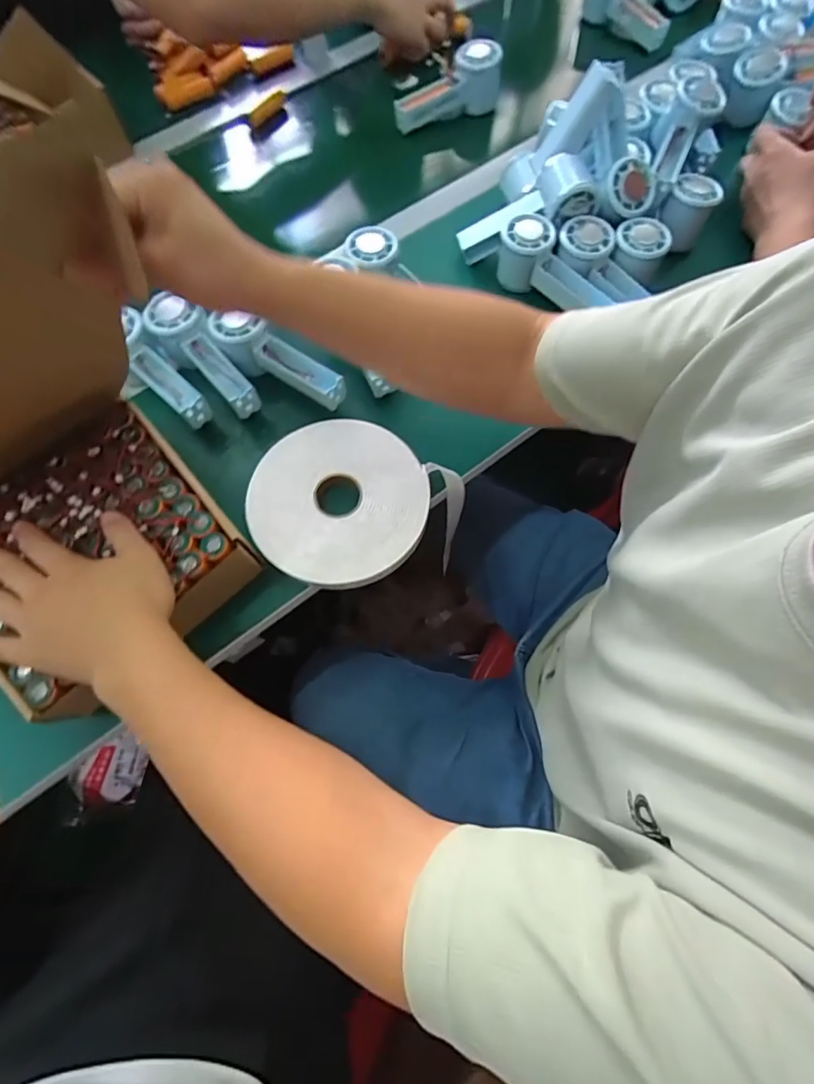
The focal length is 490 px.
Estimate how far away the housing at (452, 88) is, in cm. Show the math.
Endpoints: (393, 102), (501, 76)
Physical span ≈ 15.3 cm
Span in pixels = √((501 - 393)² + (102 - 76)²) = 111 px
Depth = focal length · physical span / span in pixels = 490 · 15.3 / 111 = 67.5 cm
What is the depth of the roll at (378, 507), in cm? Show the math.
Endpoints: (244, 502), (464, 502)
Physical span ≈ 21.0 cm
Span in pixels = 464 - 244 = 220 px
Depth = focal length · physical span / span in pixels = 490 · 21.0 / 220 = 46.8 cm
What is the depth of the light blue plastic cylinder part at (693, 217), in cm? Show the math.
Endpoints: (716, 180), (671, 252)
Physical span ≈ 9.8 cm
Span in pixels = √((716 - 671)² + (252 - 180)²) = 85 px
Depth = focal length · physical span / span in pixels = 490 · 9.8 / 85 = 56.5 cm
